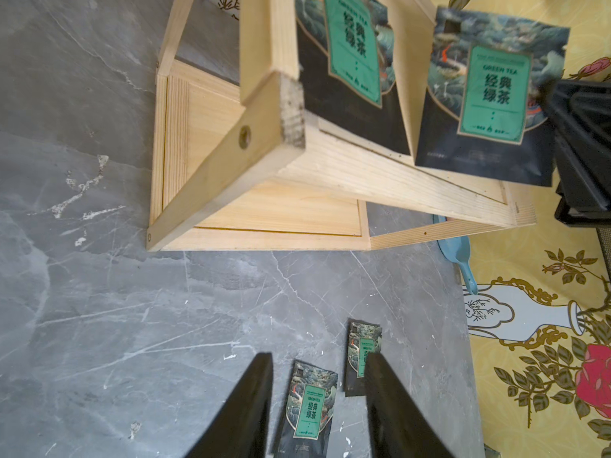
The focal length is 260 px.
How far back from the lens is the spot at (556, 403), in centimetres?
It's 55.1 cm away.

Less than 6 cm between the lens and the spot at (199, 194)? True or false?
false

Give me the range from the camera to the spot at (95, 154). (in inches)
9.0 in.

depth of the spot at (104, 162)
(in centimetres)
Its depth is about 23.2 cm.

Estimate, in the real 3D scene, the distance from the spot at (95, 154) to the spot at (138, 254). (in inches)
Straight line: 3.5 in.

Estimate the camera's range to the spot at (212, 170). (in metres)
Maybe 0.102 m.

